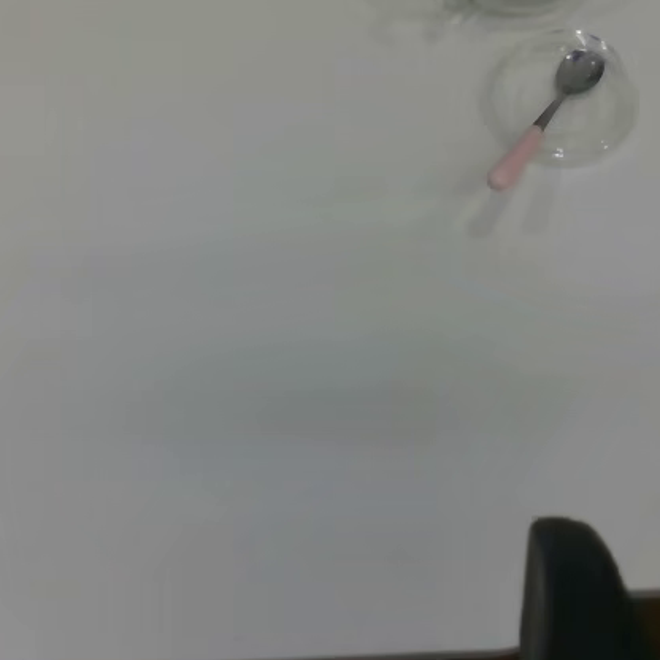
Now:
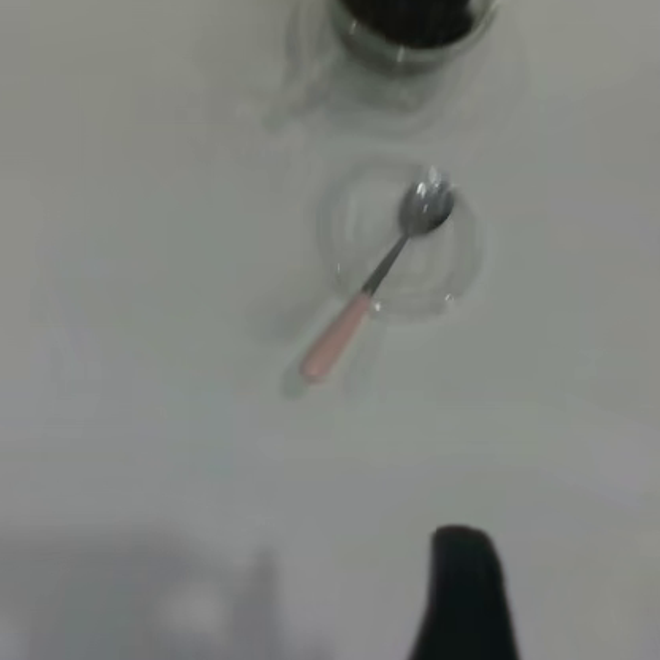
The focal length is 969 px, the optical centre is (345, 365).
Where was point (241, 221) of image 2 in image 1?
[415, 108]
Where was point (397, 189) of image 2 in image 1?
[550, 67]
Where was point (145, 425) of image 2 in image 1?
[355, 271]
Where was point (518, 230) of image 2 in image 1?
out of view
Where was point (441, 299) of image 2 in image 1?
[605, 144]
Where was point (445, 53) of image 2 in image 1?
out of view
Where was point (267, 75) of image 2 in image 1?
[421, 1]
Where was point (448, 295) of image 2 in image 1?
[606, 145]
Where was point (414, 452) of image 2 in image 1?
[603, 268]
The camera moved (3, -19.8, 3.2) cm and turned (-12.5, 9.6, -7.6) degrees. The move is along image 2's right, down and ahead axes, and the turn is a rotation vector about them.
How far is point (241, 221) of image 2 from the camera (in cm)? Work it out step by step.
Match in image 1: (415, 108)
Lens distortion: small
With the camera's turn undone = (415, 108) rotated by (12.5, -9.6, 7.6) degrees = (302, -134)
Parallax in y = -134 − 221 = -355 px
Pixels from centre = -134 − 365 = -499 px
Depth = (focal length × move down − pixels from centre × move ahead) / parallax = (969 × (-19.8) − (-499) × 3.2) / (-355) = (-19186.2 − (-1596.8)) / (-355) = -17589.4 / (-355) = 49.5 cm
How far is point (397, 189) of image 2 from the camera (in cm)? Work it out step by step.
Match in image 1: (550, 67)
Lens distortion: small
With the camera's turn undone = (550, 67) rotated by (12.5, -9.6, 7.6) degrees = (450, -151)
Parallax in y = -151 − 189 = -340 px
Pixels from centre = -151 − 365 = -516 px
Depth = (focal length × move down − pixels from centre × move ahead) / parallax = (969 × (-19.8) − (-516) × 3.2) / (-340) = (-19186.2 − (-1651.2)) / (-340) = -17535 / (-340) = 51.6 cm
